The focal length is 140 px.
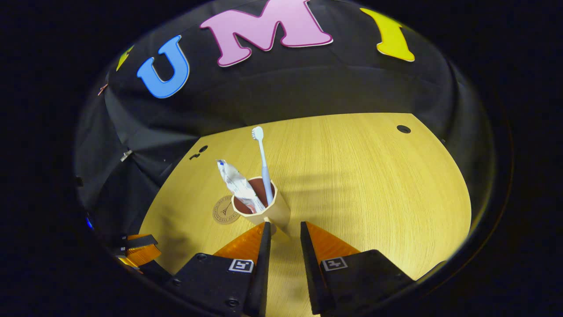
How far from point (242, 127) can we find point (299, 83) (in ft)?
1.104

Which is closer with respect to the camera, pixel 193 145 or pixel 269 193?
pixel 269 193

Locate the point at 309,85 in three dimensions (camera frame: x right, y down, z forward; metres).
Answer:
(0.090, -0.283, 0.391)

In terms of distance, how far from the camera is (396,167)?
239mm

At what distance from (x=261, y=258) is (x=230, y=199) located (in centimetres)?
25.7

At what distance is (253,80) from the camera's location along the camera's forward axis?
1.265ft

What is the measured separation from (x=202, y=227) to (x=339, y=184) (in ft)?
1.070

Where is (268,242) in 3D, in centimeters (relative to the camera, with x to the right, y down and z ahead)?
(-1.1, 7.7, 10.1)

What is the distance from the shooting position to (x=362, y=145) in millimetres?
323

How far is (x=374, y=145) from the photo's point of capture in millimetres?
309

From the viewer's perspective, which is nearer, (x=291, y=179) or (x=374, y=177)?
(x=374, y=177)

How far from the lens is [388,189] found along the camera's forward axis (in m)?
0.211

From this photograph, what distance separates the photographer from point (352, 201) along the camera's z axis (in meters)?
0.222

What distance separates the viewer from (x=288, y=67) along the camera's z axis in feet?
1.111

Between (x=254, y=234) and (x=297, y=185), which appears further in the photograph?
(x=297, y=185)

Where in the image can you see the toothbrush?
[262, 163]

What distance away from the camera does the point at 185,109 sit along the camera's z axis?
0.485 metres

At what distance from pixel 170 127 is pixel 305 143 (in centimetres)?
68.9
